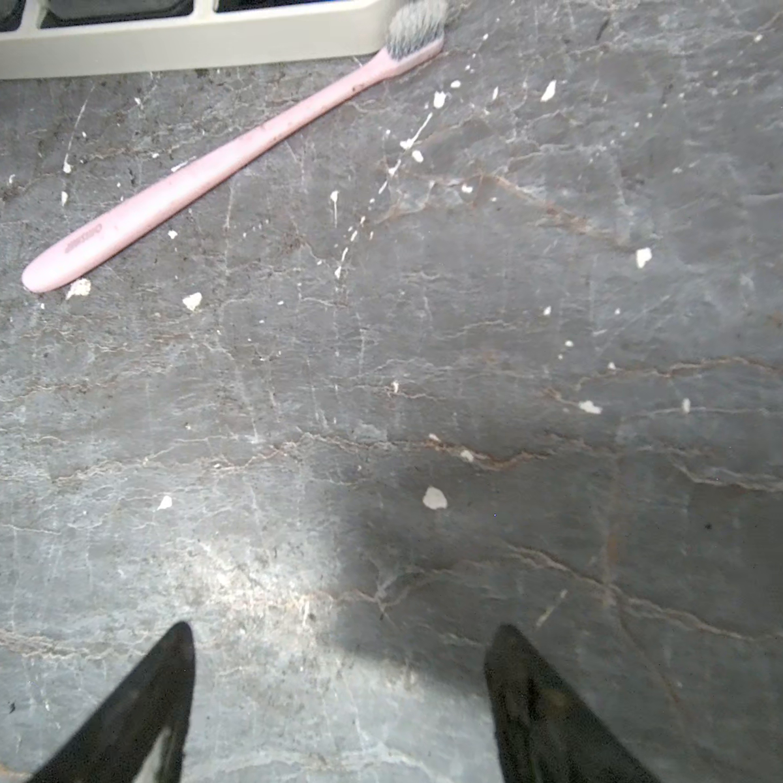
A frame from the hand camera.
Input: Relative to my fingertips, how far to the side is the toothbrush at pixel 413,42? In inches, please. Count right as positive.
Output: 0.8
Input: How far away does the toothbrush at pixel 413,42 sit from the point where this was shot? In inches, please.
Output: 5.9
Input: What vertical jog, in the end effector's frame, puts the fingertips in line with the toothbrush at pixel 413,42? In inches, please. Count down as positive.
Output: -4.8
